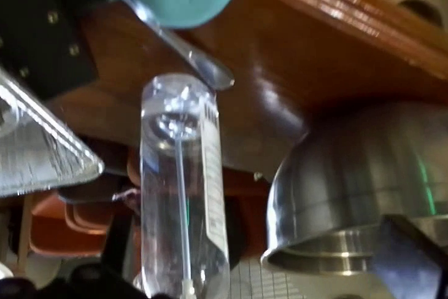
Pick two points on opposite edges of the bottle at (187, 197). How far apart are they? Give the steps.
Real size: about 6.6 cm
Endpoints: (140, 197), (223, 197)
Size in the image = 223 - 140 = 83 px
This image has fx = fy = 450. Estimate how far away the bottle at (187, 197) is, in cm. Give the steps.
Depth = focal length * real size / size in the image = 450 * 6.6 / 83 = 35.8 cm
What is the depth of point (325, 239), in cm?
52.4
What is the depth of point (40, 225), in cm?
285.2
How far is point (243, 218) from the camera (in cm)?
206.2
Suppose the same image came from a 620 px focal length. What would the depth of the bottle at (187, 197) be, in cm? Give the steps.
Depth = focal length * real size / size in the image = 620 * 6.6 / 83 = 49.3 cm
